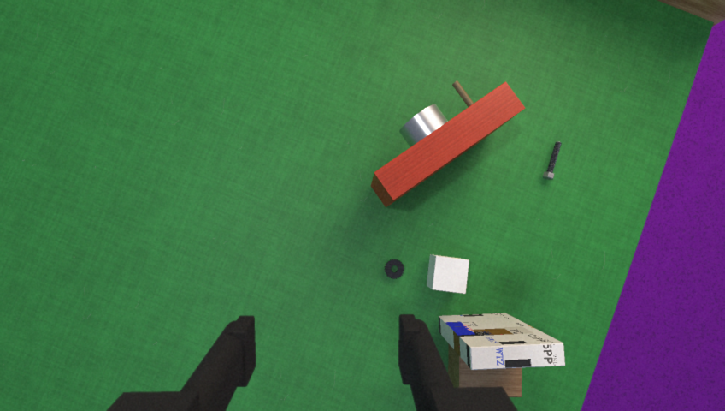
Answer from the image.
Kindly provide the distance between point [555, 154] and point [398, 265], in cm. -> 25.0cm.
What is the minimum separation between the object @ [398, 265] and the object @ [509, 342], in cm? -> 7.0cm.
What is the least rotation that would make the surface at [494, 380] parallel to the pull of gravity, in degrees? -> 90°.
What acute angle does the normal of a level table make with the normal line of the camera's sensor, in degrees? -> 4°.
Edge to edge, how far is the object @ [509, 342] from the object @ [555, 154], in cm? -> 18.3cm.
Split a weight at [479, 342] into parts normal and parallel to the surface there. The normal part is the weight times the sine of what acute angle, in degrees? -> 1°.
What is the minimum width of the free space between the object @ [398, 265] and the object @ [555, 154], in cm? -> 21.6cm.
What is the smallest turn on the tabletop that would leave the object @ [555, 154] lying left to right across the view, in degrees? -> 71°.
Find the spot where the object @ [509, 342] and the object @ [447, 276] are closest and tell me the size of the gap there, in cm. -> 3.2cm.
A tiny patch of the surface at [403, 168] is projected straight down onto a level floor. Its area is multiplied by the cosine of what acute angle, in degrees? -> 0°.
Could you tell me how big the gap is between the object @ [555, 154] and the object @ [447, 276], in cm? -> 15.2cm.
